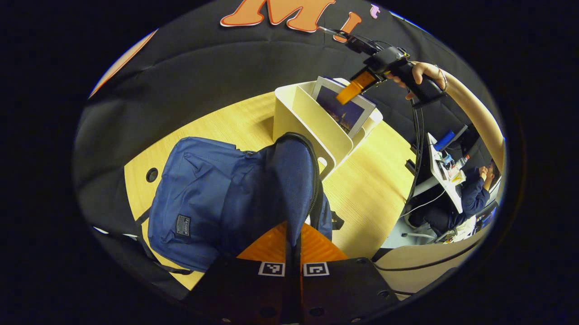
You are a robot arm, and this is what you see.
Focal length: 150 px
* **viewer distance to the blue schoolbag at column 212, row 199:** 25.6 cm
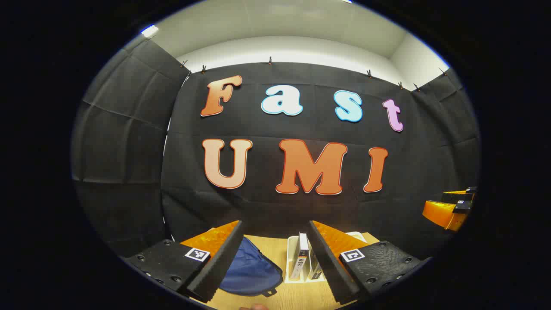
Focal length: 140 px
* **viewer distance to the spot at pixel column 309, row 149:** 73.8 cm
